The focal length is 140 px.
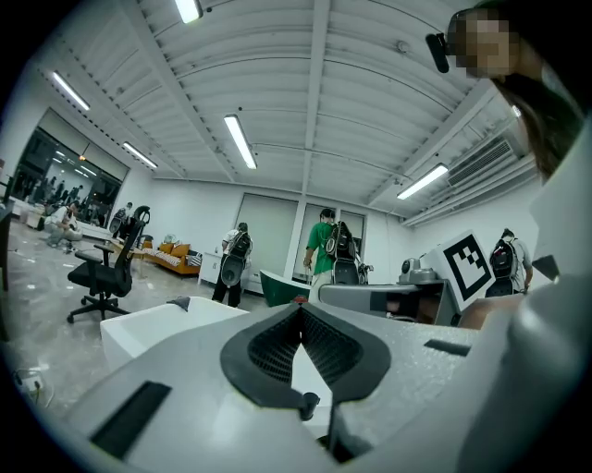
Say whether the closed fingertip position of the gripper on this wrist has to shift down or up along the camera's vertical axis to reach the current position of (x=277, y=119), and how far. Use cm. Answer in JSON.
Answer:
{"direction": "up", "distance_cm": 180.2}

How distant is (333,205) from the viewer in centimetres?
367.9

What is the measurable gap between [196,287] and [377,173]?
4335 mm

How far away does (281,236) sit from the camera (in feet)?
11.60

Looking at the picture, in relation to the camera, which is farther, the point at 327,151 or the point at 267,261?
the point at 267,261

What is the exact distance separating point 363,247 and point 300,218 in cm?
182.1

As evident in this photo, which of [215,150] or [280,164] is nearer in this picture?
[215,150]

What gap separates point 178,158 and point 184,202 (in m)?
1.33

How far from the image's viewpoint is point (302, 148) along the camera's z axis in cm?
205.0

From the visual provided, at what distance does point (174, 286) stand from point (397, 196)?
15.320 ft

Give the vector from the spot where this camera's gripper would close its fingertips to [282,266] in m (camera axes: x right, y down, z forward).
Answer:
(-0.377, 0.712, 3.287)

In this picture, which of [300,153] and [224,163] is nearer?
[300,153]

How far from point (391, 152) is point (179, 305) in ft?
10.29

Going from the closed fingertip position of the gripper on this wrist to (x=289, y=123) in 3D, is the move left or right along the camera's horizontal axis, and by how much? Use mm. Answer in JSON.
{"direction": "left", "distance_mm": 122}

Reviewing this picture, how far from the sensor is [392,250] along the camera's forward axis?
3395 mm

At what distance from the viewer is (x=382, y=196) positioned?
2.82m

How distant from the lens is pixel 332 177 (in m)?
2.95

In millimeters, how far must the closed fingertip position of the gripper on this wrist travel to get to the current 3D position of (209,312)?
1075

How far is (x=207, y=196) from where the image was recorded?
3.63m

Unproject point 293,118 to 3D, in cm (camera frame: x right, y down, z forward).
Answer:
(-5.6, -170.9, 168.8)

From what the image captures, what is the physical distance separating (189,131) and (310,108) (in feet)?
8.23

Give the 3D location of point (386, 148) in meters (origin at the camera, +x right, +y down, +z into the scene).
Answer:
(1.415, -1.401, 1.802)

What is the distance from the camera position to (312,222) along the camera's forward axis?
3.63 meters

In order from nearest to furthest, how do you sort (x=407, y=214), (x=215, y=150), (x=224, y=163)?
(x=215, y=150)
(x=224, y=163)
(x=407, y=214)

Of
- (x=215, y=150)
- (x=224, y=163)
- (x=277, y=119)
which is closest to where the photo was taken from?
(x=277, y=119)

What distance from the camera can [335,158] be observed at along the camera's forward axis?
2.34m

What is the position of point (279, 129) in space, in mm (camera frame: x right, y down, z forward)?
(-285, -1710, 1928)
